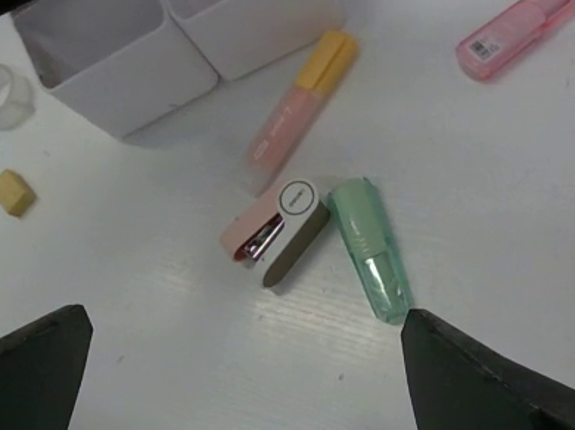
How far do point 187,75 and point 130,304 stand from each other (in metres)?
0.154

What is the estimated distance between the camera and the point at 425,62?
0.359 meters

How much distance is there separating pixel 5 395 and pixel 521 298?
10.40 inches

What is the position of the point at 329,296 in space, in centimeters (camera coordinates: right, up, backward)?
(2.4, -4.8, -33.4)

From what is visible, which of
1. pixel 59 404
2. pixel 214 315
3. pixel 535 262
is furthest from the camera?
pixel 214 315

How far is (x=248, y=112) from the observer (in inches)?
15.39

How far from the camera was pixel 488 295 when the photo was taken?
12.06 inches

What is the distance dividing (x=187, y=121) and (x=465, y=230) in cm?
20.1

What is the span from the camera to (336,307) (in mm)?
331

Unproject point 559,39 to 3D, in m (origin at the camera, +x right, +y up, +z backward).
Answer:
(0.153, 0.099, -0.336)

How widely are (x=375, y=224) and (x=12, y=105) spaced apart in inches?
12.03

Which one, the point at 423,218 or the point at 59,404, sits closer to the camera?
the point at 59,404

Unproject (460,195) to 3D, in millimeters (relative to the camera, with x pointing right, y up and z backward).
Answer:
(96, 11, -328)

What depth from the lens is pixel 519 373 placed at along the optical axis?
98mm

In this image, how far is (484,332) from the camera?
0.302 metres

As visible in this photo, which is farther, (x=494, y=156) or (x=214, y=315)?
(x=214, y=315)

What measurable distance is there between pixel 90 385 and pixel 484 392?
331 mm

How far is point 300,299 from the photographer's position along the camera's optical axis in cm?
34.0

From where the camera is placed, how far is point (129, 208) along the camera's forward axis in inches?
15.76

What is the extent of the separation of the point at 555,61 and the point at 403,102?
0.085m

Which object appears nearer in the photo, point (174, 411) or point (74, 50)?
point (174, 411)

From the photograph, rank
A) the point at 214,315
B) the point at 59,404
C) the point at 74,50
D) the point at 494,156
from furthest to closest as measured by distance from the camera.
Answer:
the point at 74,50 → the point at 214,315 → the point at 494,156 → the point at 59,404

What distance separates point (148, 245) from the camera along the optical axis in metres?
0.386
